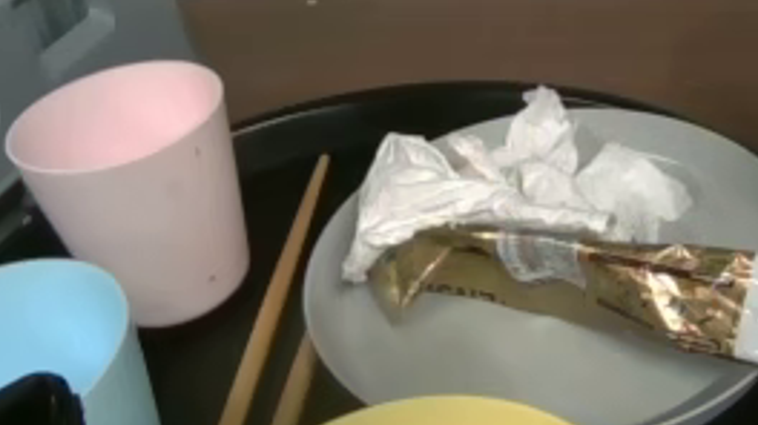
Is the pink cup more than 0.1 m wide, edge to edge?
a. No
b. Yes
a
Work out how long the pink cup is.
a. 0.100 m
b. 0.156 m
c. 0.242 m
d. 0.376 m
a
How far is the chopstick seen at (245, 374) away from the grey-white plate seen at (621, 386)?
a. 0.132 m
b. 0.092 m
a
